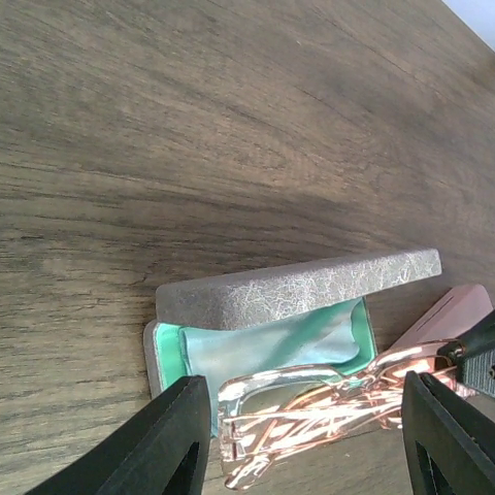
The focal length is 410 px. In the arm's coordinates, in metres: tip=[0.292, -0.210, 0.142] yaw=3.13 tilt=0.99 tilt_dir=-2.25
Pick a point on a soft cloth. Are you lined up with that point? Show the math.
Soft cloth: at (315, 337)
Spot straight below the gripper: (113, 384)
Gap right in the picture ≈ 0.123 m
Gap up in the picture ≈ 0.026 m
Picture right, in the arm's axes = (cos(yaw), sin(yaw)) = (cos(3.13), sin(3.13)) = (-1.000, 0.012)
Picture up, in the arm's axes = (-sin(yaw), cos(yaw)) = (-0.012, -1.000)
Move = gap right × picture right + gap up × picture up = 0.123 × (-1.000, 0.012) + 0.026 × (-0.012, -1.000) = (-0.123, -0.025) m
Goal = tip + move = (0.292, -0.210) + (-0.123, -0.025) = (0.169, -0.235) m
Distance to move = √((-0.123)² + (-0.025)²) = 0.126 m
Lined up (within 0.02 m)? 0.126 ≥ 0.02, so no
